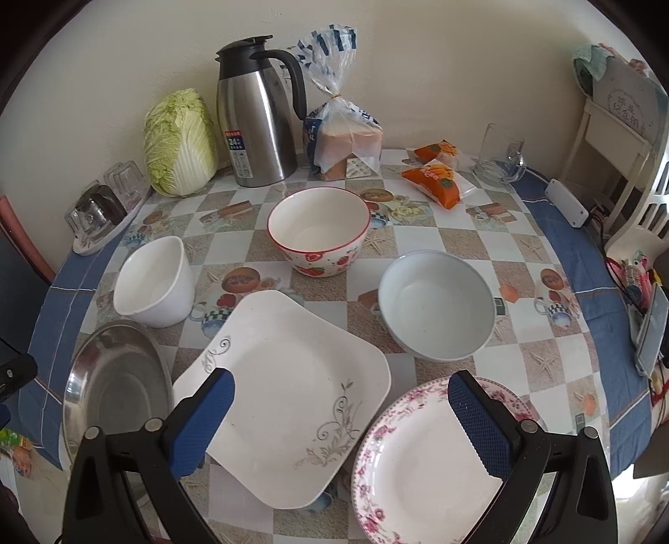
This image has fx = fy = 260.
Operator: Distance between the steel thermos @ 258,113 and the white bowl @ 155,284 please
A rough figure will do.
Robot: 31 cm
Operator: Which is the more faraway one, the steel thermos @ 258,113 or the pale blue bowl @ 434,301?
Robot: The steel thermos
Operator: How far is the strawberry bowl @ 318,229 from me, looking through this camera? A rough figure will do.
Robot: 34 cm
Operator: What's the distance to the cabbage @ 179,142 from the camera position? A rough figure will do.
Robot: 31 cm
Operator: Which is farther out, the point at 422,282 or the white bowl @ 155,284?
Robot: The white bowl @ 155,284
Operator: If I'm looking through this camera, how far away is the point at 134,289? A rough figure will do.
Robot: 26 cm
